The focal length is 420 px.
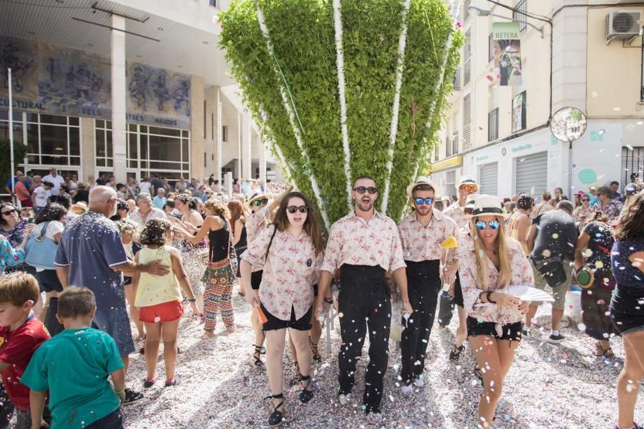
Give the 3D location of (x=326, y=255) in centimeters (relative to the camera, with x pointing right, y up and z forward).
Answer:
(4, -34, 351)

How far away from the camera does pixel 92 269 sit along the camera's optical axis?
11.7 ft

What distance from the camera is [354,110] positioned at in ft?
12.6

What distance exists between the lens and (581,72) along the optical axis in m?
10.9

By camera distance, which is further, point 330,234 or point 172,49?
point 172,49

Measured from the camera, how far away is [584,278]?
437cm

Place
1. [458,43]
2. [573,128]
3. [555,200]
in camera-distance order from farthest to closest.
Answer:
[573,128]
[555,200]
[458,43]

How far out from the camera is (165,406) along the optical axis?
3708 mm

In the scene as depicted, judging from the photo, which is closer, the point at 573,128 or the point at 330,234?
the point at 330,234

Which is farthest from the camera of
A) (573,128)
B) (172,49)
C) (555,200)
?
(172,49)

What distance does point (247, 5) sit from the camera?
3.89m

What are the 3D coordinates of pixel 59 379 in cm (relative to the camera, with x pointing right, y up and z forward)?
(-140, -88, 235)

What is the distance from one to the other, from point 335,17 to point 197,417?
3.60 metres

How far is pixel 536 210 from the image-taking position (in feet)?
28.2

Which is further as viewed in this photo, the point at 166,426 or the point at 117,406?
the point at 166,426

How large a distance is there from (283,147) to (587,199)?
7642 millimetres

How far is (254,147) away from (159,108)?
14420mm

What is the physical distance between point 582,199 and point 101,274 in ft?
29.8

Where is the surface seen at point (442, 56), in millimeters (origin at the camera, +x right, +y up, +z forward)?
(1170, 1532, 3998)

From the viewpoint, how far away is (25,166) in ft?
61.9

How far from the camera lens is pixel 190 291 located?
13.3 ft

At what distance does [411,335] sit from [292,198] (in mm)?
1622

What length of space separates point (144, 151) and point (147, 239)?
68.9 ft
